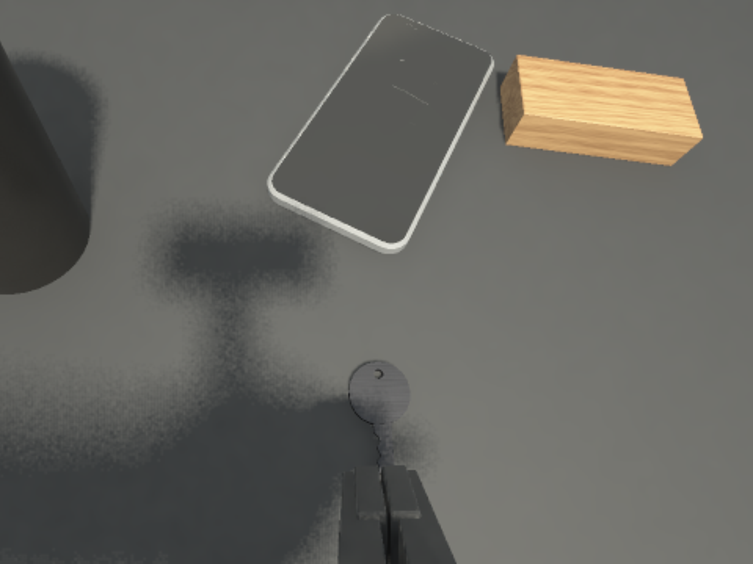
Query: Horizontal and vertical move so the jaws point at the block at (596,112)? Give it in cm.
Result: 12.2 centimeters right, 13.3 centimeters up
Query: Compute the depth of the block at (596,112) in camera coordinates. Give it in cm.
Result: 23.7 centimeters
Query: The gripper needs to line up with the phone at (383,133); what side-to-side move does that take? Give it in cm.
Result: 1.3 centimeters right
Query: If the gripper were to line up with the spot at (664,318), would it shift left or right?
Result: right
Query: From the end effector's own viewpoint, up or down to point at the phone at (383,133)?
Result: up
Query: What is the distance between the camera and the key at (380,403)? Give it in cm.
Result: 18.4 centimeters
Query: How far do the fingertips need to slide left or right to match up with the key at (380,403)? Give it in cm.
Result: 0.6 centimeters right
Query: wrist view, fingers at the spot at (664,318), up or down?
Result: up
